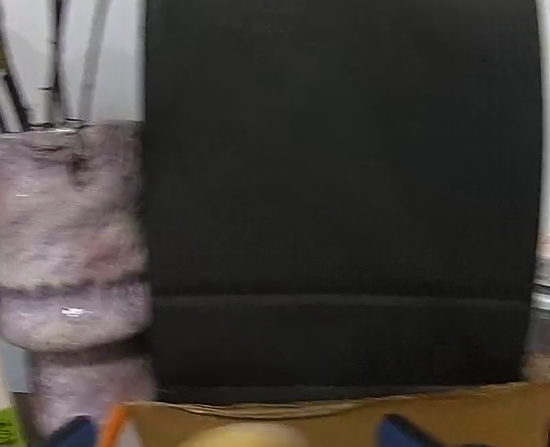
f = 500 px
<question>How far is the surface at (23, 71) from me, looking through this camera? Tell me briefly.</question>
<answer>The scene depth at the surface at (23, 71) is 39.9 cm.</answer>
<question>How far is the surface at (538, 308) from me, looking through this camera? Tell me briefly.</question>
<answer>The scene depth at the surface at (538, 308) is 30.5 cm.</answer>
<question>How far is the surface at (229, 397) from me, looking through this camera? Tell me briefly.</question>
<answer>The scene depth at the surface at (229, 397) is 31.3 cm.</answer>
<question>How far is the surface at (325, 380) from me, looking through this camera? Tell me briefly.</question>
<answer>The scene depth at the surface at (325, 380) is 31.4 cm.</answer>
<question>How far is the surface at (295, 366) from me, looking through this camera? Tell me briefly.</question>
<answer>The scene depth at the surface at (295, 366) is 31.3 cm.</answer>
